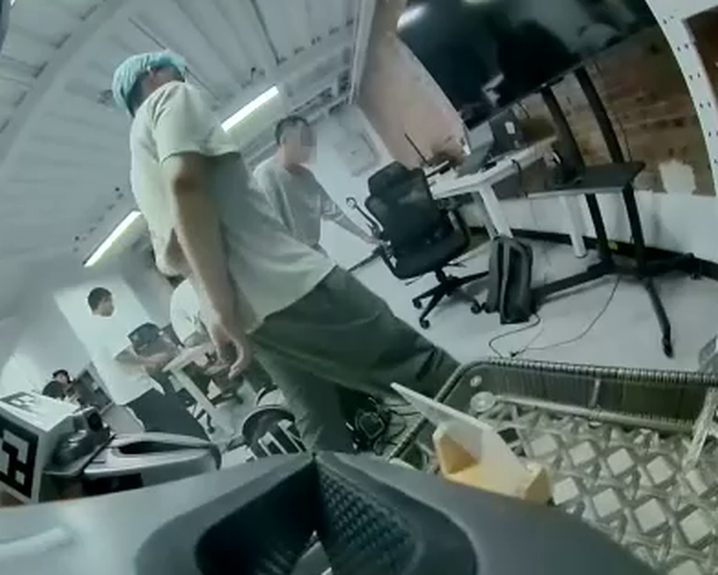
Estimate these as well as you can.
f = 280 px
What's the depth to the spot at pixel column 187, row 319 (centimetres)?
130.7 cm.
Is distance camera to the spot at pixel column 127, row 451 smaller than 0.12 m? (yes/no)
No.
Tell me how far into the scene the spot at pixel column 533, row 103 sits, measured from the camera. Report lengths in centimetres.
146.0 cm.
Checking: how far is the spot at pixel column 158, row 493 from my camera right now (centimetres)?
5.7 cm.
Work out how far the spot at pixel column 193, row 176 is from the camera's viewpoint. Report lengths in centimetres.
47.9 cm.
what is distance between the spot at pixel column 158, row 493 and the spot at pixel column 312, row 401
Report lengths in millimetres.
773 mm.
